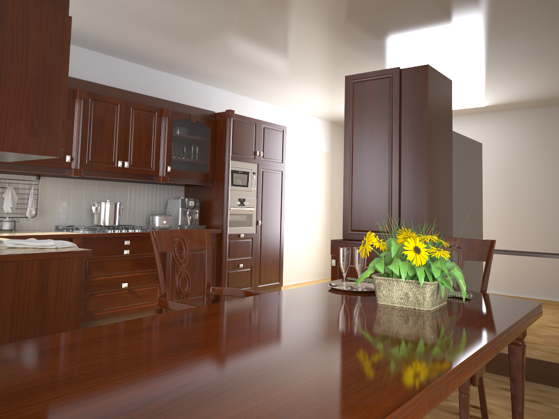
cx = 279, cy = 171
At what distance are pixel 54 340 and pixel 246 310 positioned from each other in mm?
506

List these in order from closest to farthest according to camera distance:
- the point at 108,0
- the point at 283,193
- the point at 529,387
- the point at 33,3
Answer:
1. the point at 33,3
2. the point at 529,387
3. the point at 108,0
4. the point at 283,193

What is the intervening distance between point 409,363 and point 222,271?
402 cm

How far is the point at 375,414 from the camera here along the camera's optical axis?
0.67 m

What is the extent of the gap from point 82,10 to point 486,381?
374 centimetres

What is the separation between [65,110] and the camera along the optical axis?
2.33 metres

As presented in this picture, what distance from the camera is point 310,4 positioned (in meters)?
3.31

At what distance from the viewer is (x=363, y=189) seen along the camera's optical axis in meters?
3.98

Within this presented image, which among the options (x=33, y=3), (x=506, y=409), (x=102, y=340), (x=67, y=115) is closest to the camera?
(x=102, y=340)

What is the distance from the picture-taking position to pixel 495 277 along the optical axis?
6.44 meters

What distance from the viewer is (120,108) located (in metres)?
4.12

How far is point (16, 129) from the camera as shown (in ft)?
7.03

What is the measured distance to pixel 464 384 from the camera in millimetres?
1558

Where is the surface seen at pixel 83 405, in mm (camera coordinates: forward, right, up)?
(679, -276, -330)

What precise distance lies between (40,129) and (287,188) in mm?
4695

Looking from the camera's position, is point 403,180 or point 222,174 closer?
point 403,180

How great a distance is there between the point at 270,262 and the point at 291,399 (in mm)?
4813

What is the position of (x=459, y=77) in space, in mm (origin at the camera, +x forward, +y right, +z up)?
(4984, 1858, 968)

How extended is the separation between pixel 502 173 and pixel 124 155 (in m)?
4.92

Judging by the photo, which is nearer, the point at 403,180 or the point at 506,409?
the point at 506,409

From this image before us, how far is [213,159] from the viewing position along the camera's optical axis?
498cm

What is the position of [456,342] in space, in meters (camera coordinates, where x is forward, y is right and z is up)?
(1.06, 0.39, -0.38)
